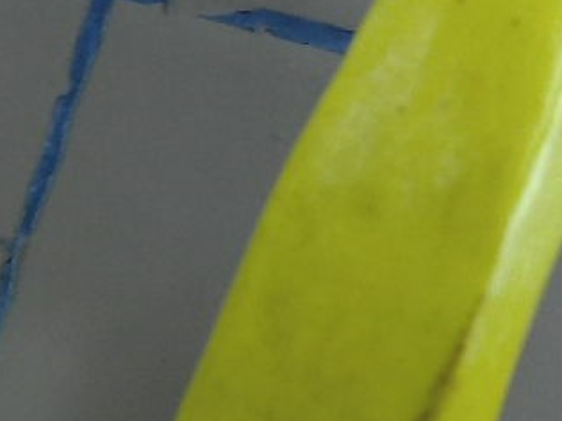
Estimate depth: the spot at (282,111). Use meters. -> 0.31 m or so.
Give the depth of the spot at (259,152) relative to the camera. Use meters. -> Approximately 0.31 m.
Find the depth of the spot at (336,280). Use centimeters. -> It's roughly 12 cm from the lens.
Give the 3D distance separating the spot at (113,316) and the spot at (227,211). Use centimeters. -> Around 6 cm.
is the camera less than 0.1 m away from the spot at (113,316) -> No
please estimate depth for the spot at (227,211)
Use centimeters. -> About 30 cm from the camera.
